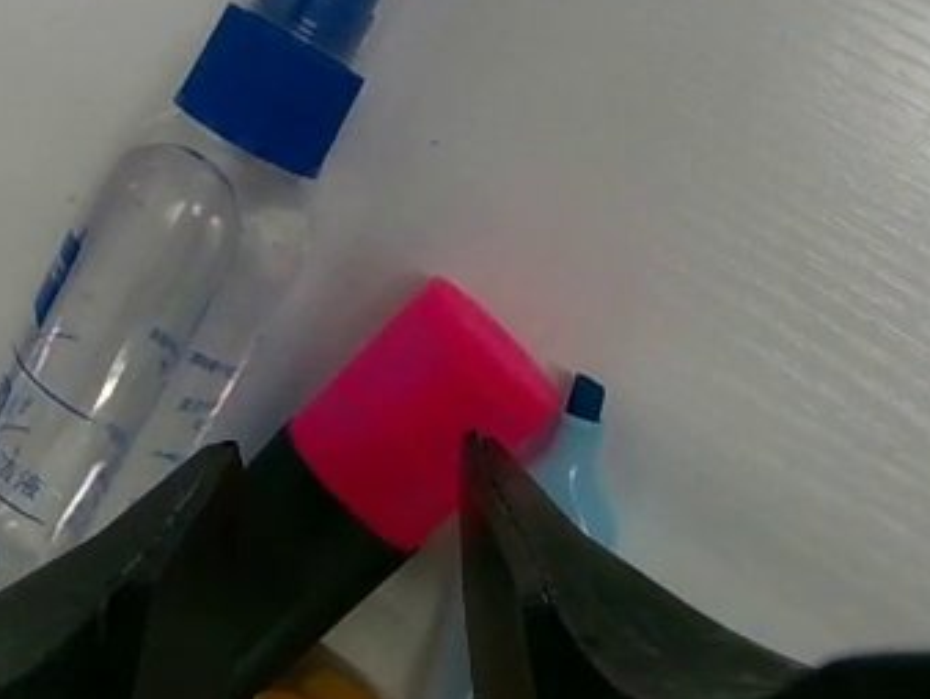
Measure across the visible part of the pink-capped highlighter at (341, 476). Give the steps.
Real size ≈ 2.5 cm
Edges: (292, 424), (411, 550)
Size in the image = √((411 − 292)² + (550 − 424)²) = 173 px
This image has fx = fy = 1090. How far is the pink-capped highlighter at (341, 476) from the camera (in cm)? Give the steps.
Depth = focal length × real size / size in the image = 1090 × 2.5 / 173 = 15.8 cm
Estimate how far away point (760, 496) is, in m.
0.158
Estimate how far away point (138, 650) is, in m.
0.087
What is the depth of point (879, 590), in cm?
15.5
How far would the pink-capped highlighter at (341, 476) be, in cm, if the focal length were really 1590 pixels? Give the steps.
Depth = focal length × real size / size in the image = 1590 × 2.5 / 173 = 23.0 cm
